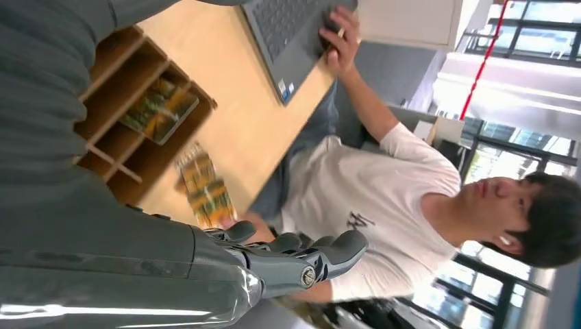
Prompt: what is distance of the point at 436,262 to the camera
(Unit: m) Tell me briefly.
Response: In camera coordinates, the point at 436,262 has a depth of 0.567m.

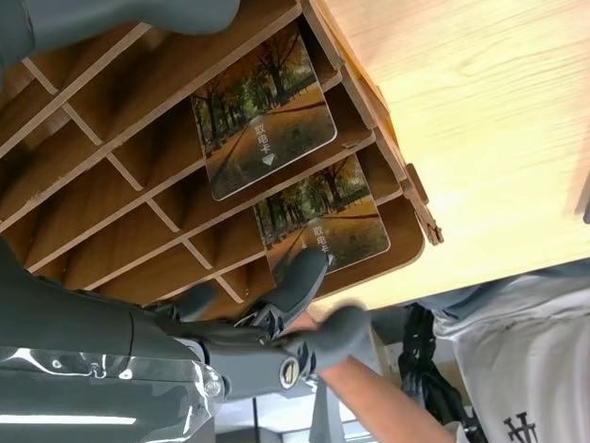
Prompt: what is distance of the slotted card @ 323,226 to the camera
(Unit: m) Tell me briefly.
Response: In camera coordinates, the slotted card @ 323,226 has a depth of 0.156m.

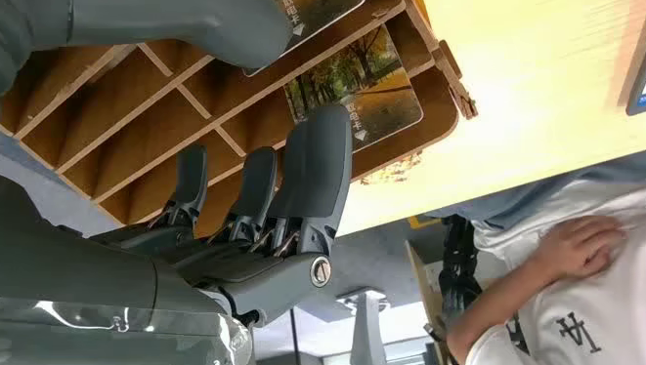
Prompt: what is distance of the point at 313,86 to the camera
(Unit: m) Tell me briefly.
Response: In camera coordinates, the point at 313,86 has a depth of 0.170m.

